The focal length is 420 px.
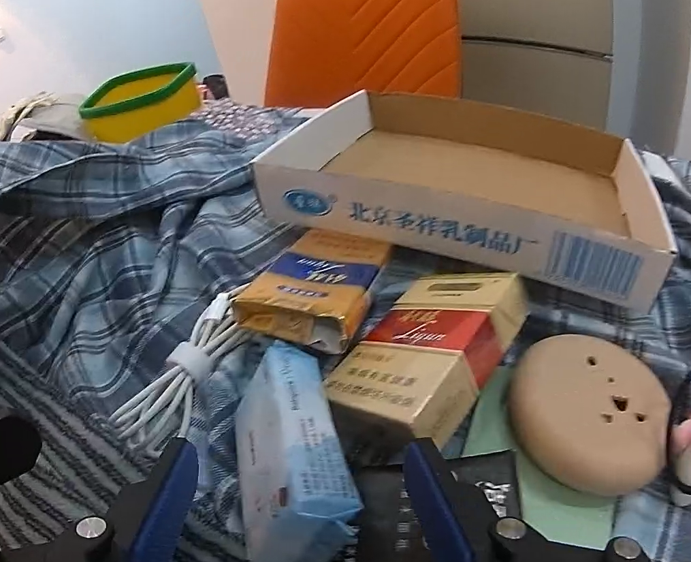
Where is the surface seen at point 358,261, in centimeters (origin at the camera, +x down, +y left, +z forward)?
(-1.0, -0.7, 21.5)

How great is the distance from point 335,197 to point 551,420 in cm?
15.7

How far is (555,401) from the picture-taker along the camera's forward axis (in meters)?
0.152

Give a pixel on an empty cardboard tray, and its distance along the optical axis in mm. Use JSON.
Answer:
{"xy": [464, 196], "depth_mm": 195}

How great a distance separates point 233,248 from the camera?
0.280 m

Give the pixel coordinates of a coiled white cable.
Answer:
(179,381)

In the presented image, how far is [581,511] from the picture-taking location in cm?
12.2

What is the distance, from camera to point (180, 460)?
9.3 cm

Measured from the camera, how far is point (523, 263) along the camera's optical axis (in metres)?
0.200

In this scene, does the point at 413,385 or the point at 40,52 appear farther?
the point at 40,52

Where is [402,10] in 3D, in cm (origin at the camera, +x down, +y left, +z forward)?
(-41.2, -9.5, 53.5)

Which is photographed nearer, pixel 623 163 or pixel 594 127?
pixel 623 163

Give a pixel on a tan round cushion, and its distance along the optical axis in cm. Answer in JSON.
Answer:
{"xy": [590, 414], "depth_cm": 14.5}

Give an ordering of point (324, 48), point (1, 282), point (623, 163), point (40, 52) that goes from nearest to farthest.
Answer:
1. point (1, 282)
2. point (623, 163)
3. point (324, 48)
4. point (40, 52)

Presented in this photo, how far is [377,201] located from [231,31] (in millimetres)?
1735

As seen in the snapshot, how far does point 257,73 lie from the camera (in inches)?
64.97

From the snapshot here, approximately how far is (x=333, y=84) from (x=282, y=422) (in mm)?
666

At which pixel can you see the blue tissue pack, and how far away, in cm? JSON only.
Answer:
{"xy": [288, 456], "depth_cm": 11.4}

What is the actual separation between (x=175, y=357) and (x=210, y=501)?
7.4 cm

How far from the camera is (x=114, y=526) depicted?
0.206 ft

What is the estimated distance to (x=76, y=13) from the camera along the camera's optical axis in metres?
1.880
